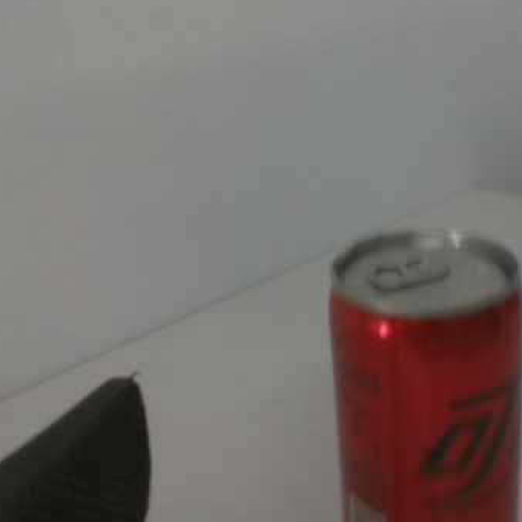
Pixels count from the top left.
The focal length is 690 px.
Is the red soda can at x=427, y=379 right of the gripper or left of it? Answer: right
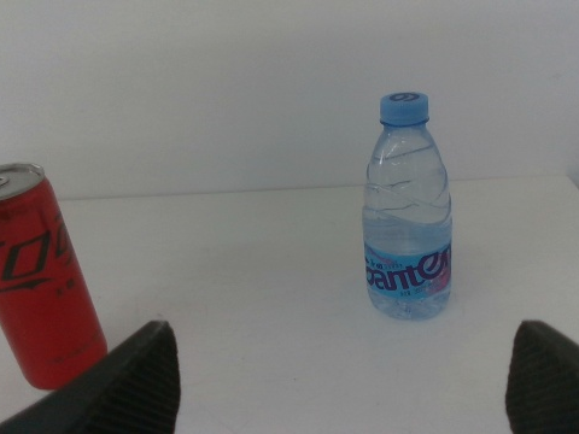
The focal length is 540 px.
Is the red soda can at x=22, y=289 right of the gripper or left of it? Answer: left
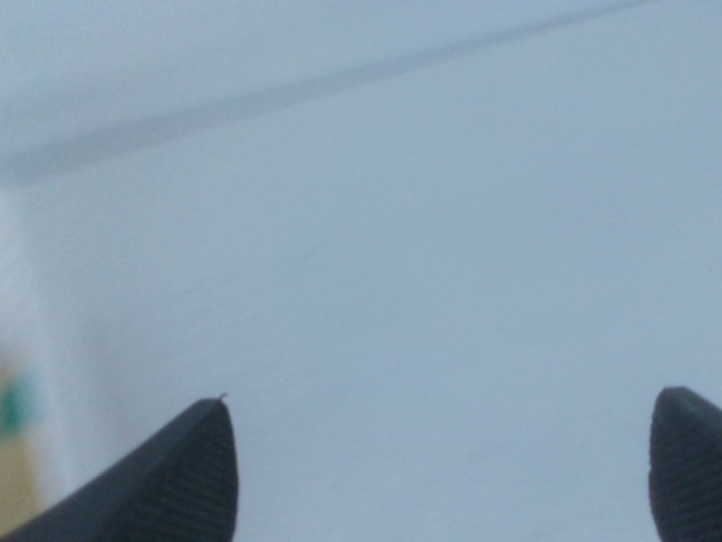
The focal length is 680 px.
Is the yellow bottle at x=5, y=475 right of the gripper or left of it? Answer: left
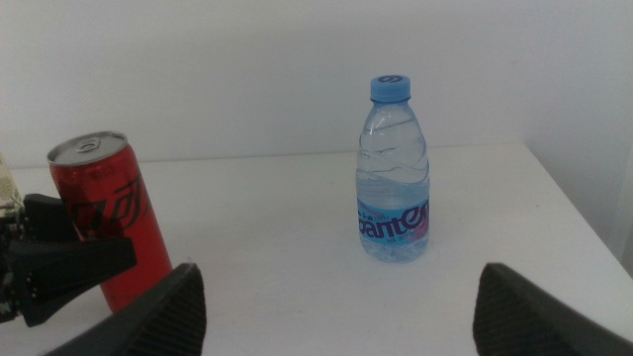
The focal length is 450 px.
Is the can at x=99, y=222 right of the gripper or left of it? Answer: left
